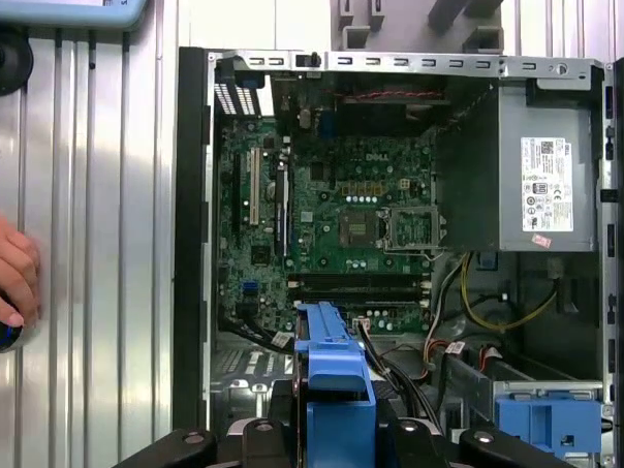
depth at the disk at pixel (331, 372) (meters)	0.128
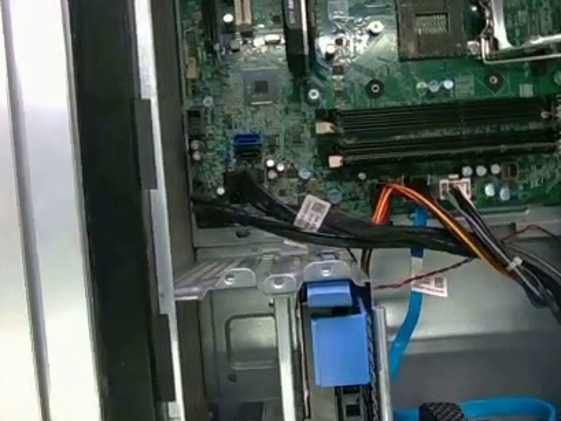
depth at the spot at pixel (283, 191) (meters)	0.345
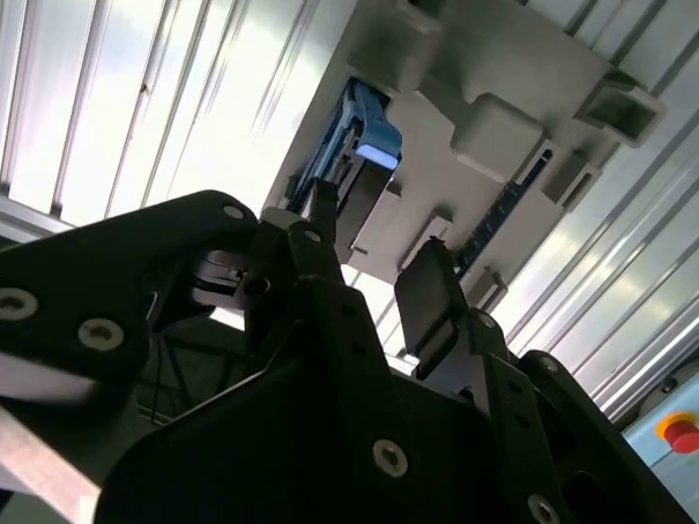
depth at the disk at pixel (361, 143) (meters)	0.174
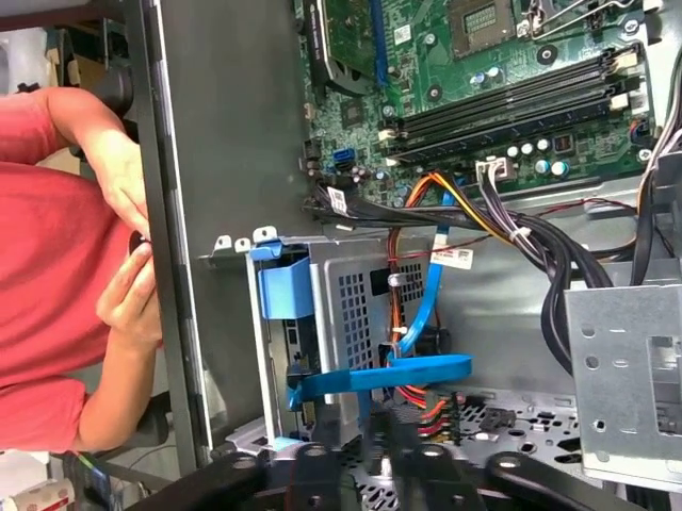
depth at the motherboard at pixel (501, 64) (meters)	0.278
